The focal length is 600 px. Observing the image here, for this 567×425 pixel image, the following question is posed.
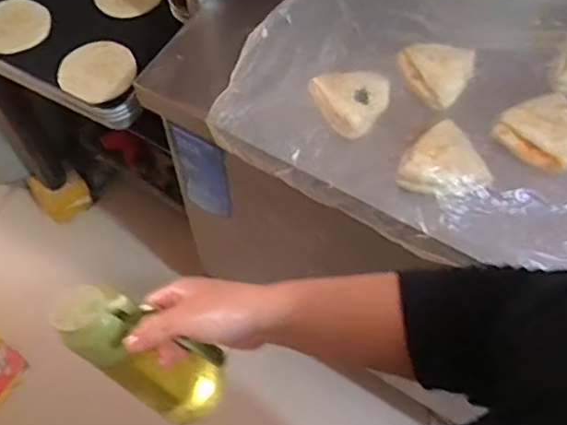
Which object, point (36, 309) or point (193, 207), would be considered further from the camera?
point (36, 309)

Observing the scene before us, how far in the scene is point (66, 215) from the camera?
1.535m

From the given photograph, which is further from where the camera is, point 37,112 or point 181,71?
point 37,112

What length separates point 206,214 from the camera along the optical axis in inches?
42.25

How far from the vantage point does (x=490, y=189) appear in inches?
26.69

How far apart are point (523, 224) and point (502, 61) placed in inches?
8.45

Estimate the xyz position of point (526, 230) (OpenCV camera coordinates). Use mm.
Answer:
(256, 20, 661)

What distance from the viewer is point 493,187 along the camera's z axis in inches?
26.82

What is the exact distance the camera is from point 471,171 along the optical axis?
0.686m

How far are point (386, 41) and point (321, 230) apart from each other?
26.0 centimetres

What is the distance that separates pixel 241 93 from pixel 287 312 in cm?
38.9

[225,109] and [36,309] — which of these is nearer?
[225,109]

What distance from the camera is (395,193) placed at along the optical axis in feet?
2.261

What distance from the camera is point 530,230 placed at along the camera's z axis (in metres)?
0.661

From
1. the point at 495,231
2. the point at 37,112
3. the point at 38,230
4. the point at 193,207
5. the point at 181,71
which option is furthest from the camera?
the point at 38,230

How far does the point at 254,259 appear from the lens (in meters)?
1.098

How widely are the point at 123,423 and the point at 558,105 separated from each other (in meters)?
1.147

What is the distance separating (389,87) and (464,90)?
87 millimetres

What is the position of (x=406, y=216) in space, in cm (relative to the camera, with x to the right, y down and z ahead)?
(13.6, 0.4, 68.5)

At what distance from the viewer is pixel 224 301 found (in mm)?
444

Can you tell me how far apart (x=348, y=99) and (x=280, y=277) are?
17.83 inches

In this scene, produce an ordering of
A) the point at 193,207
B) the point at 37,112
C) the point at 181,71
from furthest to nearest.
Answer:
the point at 37,112
the point at 193,207
the point at 181,71

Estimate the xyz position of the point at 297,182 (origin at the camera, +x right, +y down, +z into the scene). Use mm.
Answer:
(16, -37, 736)
